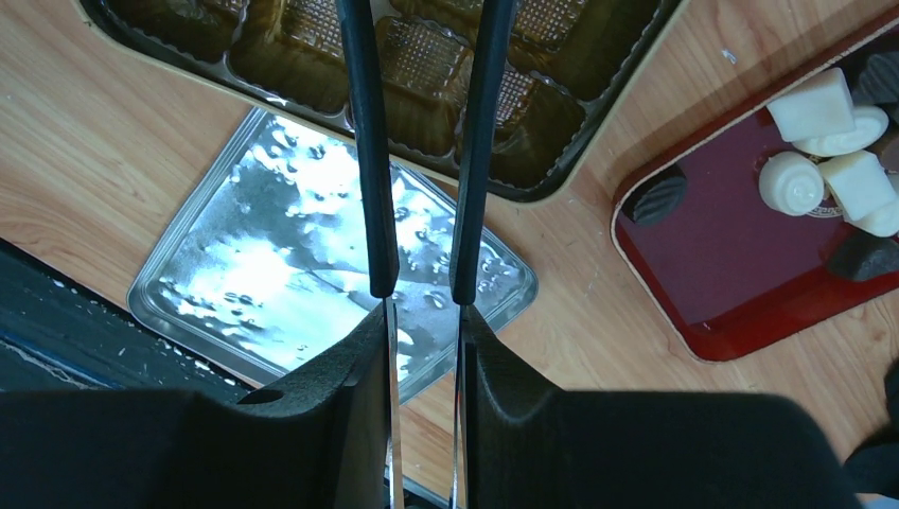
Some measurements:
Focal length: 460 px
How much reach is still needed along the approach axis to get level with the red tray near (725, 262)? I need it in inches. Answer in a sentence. The approach depth from the fingertips to the red tray near (725, 262) is about 3.7 in.
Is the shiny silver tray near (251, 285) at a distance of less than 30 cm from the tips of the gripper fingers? Yes
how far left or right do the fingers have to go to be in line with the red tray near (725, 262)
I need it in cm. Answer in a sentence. The left-right offset of the red tray near (725, 262) with respect to the end effector is 17.8 cm right.
